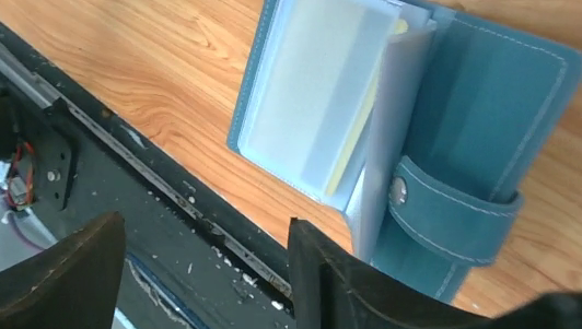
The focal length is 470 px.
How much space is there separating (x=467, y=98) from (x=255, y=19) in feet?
0.41

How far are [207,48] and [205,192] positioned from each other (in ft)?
0.30

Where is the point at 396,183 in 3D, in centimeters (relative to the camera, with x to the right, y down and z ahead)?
(3.4, 0.6, 16.2)

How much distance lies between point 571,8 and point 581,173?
5.9cm

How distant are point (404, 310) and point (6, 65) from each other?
44.8 cm

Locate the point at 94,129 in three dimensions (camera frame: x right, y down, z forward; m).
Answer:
(-0.155, -0.028, 0.352)

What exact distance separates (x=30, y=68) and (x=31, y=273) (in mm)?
362

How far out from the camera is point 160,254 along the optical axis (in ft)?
1.09

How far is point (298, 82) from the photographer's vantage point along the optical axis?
0.735 feet

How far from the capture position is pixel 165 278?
1.089 ft

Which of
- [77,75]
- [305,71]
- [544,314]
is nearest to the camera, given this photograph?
[544,314]

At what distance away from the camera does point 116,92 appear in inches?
12.74

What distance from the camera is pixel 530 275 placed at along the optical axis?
20.2 cm

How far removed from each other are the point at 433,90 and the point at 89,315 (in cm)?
13.4

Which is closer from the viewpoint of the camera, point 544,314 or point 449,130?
point 544,314

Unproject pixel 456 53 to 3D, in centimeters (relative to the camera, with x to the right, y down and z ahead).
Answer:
(5.6, -3.8, 17.0)

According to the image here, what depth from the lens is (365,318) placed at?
0.233ft

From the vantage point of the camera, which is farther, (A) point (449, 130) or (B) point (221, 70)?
(B) point (221, 70)

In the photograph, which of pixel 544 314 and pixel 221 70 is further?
pixel 221 70

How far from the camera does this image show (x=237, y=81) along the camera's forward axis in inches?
10.33

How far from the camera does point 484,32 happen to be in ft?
0.53

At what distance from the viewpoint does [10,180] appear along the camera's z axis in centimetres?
42.5

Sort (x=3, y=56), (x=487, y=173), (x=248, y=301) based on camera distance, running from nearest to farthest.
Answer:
(x=487, y=173), (x=248, y=301), (x=3, y=56)
